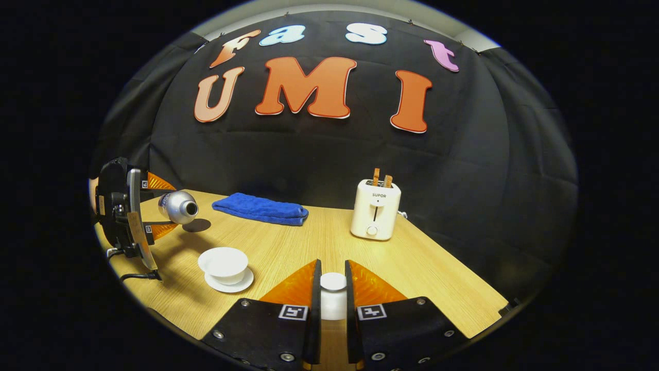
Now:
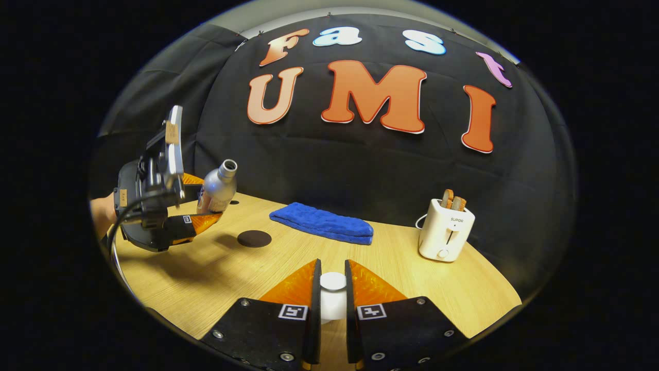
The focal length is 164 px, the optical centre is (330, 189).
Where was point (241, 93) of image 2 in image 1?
[191, 94]
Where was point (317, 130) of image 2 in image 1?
[253, 123]
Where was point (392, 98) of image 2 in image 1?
[319, 87]
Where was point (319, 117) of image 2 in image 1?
[254, 111]
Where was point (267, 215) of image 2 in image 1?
[210, 205]
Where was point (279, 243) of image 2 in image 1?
[217, 228]
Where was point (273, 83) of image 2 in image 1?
[217, 83]
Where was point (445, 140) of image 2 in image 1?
[373, 123]
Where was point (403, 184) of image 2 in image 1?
[333, 168]
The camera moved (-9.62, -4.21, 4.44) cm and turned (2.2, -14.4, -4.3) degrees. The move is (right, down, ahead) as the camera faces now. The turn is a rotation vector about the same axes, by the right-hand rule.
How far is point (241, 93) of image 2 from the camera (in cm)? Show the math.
Same point in image 1: (191, 94)
Lens distortion: too large to triangulate
Estimated depth ≈ 59.4 cm
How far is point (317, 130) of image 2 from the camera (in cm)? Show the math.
Same point in image 1: (253, 123)
Lens distortion: too large to triangulate
Estimated depth ≈ 59.1 cm
